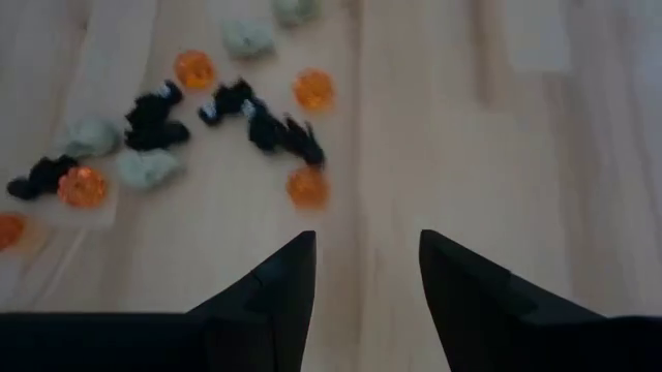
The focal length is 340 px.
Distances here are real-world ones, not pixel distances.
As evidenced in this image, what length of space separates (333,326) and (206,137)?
12.8 cm

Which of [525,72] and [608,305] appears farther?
[525,72]

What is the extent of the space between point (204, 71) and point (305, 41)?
66mm

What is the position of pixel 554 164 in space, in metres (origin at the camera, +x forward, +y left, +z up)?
(0.192, -0.128, 0.013)

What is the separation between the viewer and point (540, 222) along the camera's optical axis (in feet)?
0.603

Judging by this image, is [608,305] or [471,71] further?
[471,71]

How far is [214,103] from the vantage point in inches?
7.70

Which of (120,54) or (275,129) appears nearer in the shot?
(275,129)

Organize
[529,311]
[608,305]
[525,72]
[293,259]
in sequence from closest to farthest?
1. [529,311]
2. [293,259]
3. [608,305]
4. [525,72]

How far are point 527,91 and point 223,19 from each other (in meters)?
0.198

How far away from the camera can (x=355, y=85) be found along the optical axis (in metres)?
0.208

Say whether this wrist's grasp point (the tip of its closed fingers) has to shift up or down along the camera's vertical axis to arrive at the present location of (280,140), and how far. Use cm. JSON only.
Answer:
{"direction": "up", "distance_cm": 4.5}

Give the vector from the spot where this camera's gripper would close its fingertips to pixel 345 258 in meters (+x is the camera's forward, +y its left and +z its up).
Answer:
(0.072, 0.003, -0.019)

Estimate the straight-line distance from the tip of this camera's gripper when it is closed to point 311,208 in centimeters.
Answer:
8.2

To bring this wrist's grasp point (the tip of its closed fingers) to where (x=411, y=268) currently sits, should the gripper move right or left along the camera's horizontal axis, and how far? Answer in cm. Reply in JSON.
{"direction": "right", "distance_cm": 3.2}

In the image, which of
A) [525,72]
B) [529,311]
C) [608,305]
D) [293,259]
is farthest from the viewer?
[525,72]

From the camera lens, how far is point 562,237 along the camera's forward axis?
7.14 inches

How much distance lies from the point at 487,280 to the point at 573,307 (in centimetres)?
1.5

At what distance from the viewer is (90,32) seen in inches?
8.73

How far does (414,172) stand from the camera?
19.3 centimetres

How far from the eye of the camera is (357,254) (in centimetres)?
18.1

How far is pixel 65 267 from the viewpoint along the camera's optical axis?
0.596 ft

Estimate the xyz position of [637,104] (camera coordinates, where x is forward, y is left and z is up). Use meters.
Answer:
(0.201, -0.184, 0.050)

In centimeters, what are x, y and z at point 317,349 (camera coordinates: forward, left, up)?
(16.9, 0.7, -8.1)

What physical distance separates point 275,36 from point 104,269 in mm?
170

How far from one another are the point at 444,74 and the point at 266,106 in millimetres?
111

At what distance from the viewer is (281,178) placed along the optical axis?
0.634 ft
